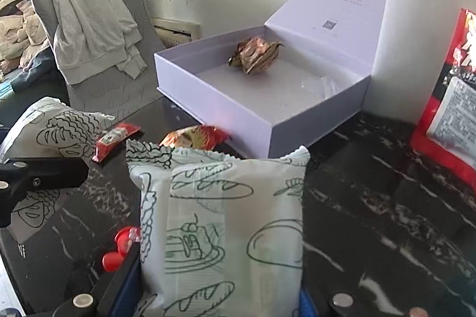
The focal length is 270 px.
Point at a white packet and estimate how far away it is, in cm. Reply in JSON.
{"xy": [219, 220], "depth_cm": 9.4}
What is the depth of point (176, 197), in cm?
9.7
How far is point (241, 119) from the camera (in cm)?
25.6
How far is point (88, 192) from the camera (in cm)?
26.3
